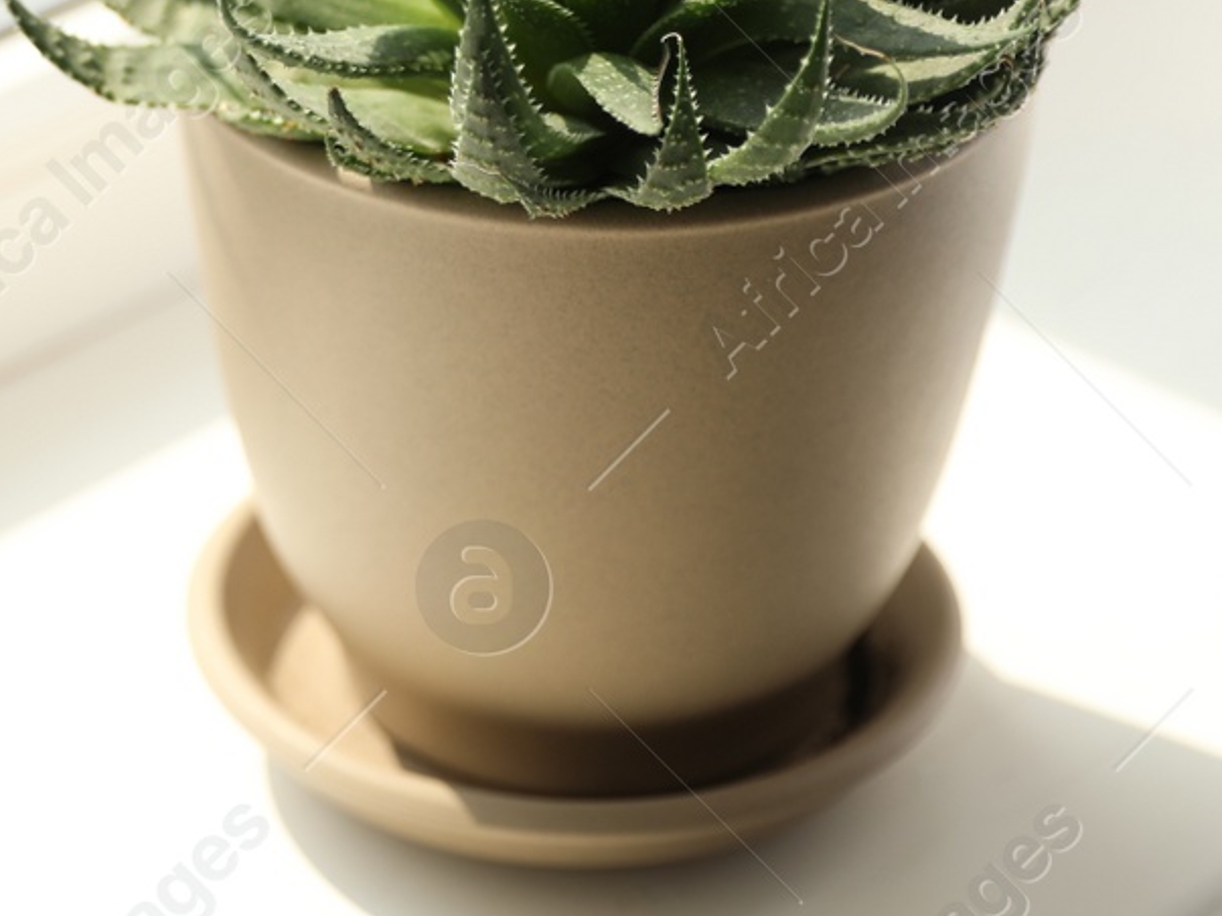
The span of the beige ceramic pot from edge to edge is 10 cm.
End to end, the pot rim spans about 11 cm.
Measured from the camera, the beige ceramic pot is 66 cm away.
